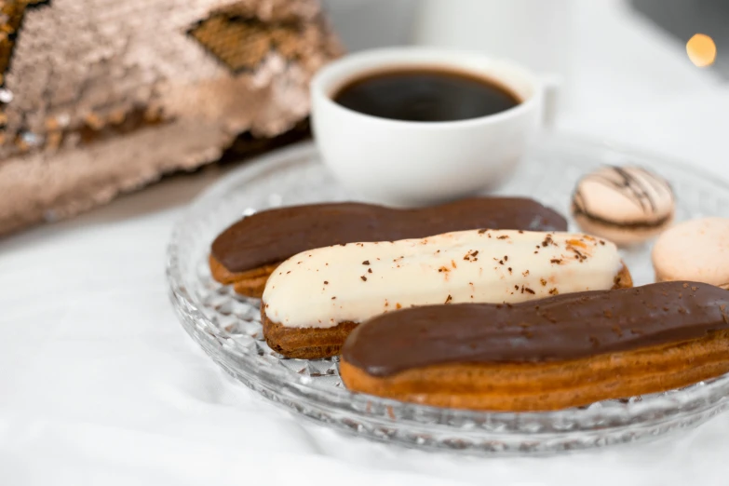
the white coffee cup @ (425, 143) to the macaron @ (623, 204) dist (centimetres): 8.0
the coffee cup handle vs the chocolate glazed eclair @ (357, 225) closest: chocolate glazed eclair
estimated depth of the white coffee cup (centimetres): 41.2
depth of the white icing eclair @ (436, 275) (centimetres): 35.7
pixel (610, 121) distance from lens (centimetres): 55.2
pixel (369, 170) depth from viewpoint (centimetres): 42.5
